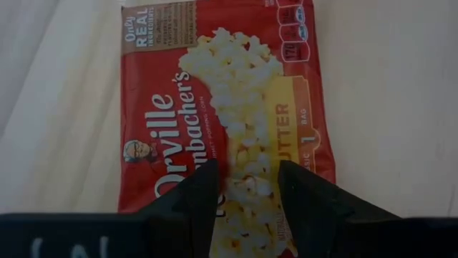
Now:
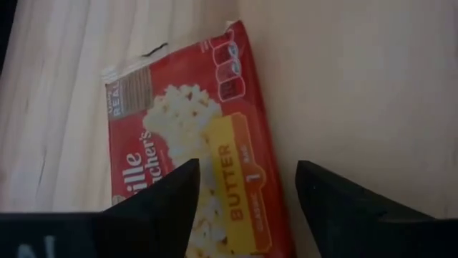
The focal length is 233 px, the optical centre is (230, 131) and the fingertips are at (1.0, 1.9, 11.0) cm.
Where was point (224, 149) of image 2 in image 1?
[281, 108]
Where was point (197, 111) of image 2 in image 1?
[255, 64]
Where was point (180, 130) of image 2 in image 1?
[231, 79]
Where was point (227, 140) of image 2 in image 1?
[286, 100]
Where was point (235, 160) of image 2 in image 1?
[291, 121]
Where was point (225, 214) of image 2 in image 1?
[273, 173]
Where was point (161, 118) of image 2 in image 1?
[206, 62]
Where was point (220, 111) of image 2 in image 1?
[282, 70]
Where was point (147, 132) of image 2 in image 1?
[183, 73]
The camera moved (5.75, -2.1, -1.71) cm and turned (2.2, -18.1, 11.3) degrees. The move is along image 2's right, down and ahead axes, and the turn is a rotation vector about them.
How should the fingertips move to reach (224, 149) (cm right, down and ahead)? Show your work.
Same point in image 1: (281, 108)
Lens distortion: small
With the camera's turn undone = (281, 108) rotated by (-2.2, 18.1, -11.3) degrees = (360, 96)
Disparity in x = 360 - 224 = 136 px
Pixels from centre = 360 - 230 = 130 px
Depth = (focal length * move right - pixels from centre * move ahead) / disparity = (233 * 5.75 - 130 * (-1.71)) / 136 = (1339.75 - (-222.3)) / 136 = 1562.05 / 136 = 11.5 cm
Right of the camera = (x - centre x) * depth / focal length = (224 - 230) * 11.5 / 233 = -0.3 cm
Down from the camera = (y - centre y) * depth / focal length = (149 - 131) * 11.5 / 233 = 0.9 cm
Offset = (right, down, depth) - fingertips = (-0.3, 0.9, 11.5) - (1.0, 1.9, 11.0) = (-1.3, -1.0, 0.5) cm
Between the fingers? maybe
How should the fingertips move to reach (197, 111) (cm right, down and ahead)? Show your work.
Same point in image 1: (255, 64)
Lens distortion: small
With the camera's turn undone = (255, 64) rotated by (-2.2, 18.1, -11.3) degrees = (319, 57)
Disparity in x = 319 - 197 = 122 px
Pixels from centre = 319 - 230 = 89 px
Depth = (focal length * move right - pixels from centre * move ahead) / disparity = (233 * 5.75 - 89 * (-1.71)) / 122 = (1339.75 - (-152.19)) / 122 = 1491.94 / 122 = 12.2 cm
Right of the camera = (x - centre x) * depth / focal length = (197 - 230) * 12.2 / 233 = -1.7 cm
Down from the camera = (y - centre y) * depth / focal length = (111 - 131) * 12.2 / 233 = -1.0 cm
Offset = (right, down, depth) - fingertips = (-1.7, -1.0, 12.2) - (1.0, 1.9, 11.0) = (-2.7, -2.9, 1.2) cm
Between the fingers? no
